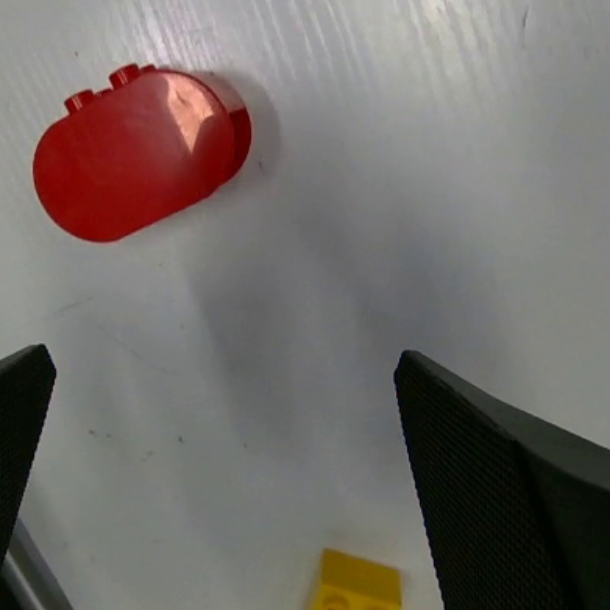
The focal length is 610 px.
Compute the lateral displacement of the bumpy yellow brick at (356, 606) from the center of the fingertips. Reply in plain English.
Best guess: 4.9 centimeters right.

